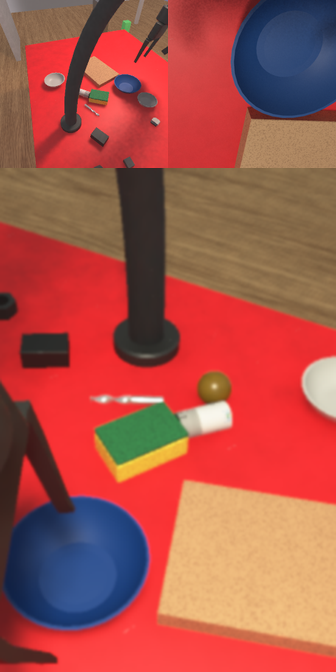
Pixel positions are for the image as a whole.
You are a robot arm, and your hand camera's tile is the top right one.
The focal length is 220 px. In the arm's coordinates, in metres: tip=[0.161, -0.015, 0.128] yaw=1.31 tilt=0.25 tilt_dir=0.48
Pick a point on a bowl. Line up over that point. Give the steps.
Bowl: pixel (301, 54)
Going straight down, the gripper lands at: (217, 53)
Offset right in the image: about 0.092 m
Offset up in the image: about -0.006 m
Image right, in the arm's axes = (cos(yaw), sin(yaw)) = (cos(1.31), sin(1.31)) = (0.258, 0.966)
Image up, in the arm's axes = (-sin(yaw), cos(yaw)) = (-0.966, 0.258)
Move = offset right * image right + offset up * image up = 0.092 * (0.258, 0.966) + (-0.006) * (-0.966, 0.258) = (0.030, 0.087) m
New position = tip + move = (0.161, -0.015) + (0.030, 0.087) = (0.191, 0.072) m
Distance to move = sqrt(0.030^2 + 0.087^2) = 0.092 m
Lined up to begin with (within 0.02 m)? 0.092 >= 0.02, so no
